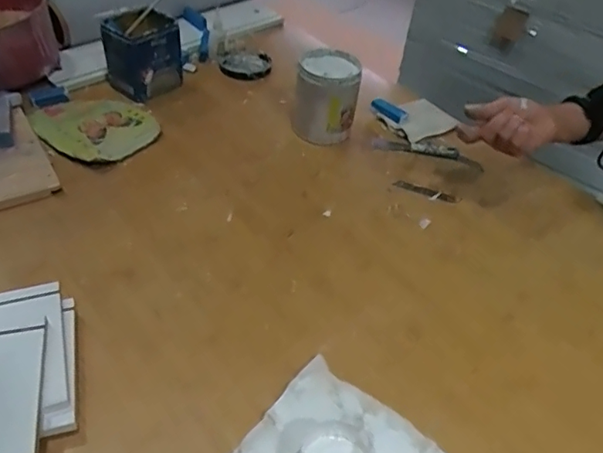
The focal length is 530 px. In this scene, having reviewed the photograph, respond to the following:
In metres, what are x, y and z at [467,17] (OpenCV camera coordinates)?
(0.412, -0.519, 1.306)

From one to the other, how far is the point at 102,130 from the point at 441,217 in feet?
1.748

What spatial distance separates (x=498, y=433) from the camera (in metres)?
0.532

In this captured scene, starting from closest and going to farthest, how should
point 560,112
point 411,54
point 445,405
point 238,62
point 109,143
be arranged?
point 445,405 → point 560,112 → point 109,143 → point 238,62 → point 411,54

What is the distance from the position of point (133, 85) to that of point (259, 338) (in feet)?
1.701

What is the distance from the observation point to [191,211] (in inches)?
28.45

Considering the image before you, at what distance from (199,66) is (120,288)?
1.733 feet

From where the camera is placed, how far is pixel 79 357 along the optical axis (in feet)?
1.758

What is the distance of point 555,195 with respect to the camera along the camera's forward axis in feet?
2.671

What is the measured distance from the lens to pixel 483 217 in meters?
0.746

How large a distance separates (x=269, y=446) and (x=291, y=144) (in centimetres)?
49.3

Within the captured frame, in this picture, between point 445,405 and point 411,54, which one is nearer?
point 445,405

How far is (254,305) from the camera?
605mm

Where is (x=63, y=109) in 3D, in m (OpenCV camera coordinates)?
(-0.397, -0.195, 0.879)

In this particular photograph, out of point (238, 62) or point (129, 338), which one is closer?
point (129, 338)

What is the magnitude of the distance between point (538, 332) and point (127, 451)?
453 millimetres

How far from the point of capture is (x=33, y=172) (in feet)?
2.381

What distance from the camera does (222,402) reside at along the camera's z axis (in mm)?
516

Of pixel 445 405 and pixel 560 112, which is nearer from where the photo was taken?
pixel 445 405

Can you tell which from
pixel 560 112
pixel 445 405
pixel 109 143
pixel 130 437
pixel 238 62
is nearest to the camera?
pixel 130 437

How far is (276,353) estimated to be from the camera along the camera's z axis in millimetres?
563

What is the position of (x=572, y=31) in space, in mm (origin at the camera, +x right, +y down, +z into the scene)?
(612, -440, 1187)

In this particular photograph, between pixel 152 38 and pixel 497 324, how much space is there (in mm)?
653
